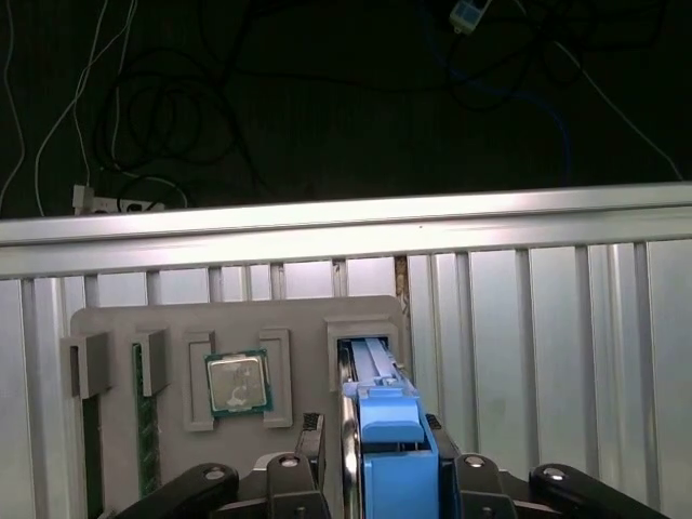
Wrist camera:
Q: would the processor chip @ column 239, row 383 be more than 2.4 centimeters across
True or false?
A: true
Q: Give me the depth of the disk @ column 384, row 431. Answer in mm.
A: Around 118 millimeters.
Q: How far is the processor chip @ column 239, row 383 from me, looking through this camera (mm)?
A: 254 millimeters from the camera.
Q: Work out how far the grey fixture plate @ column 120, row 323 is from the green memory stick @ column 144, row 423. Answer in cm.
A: Just about 6.2 centimeters.
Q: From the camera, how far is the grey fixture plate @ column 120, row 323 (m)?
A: It's roughly 0.262 meters from the lens.
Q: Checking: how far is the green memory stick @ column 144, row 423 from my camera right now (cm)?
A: That's 24.7 centimeters.
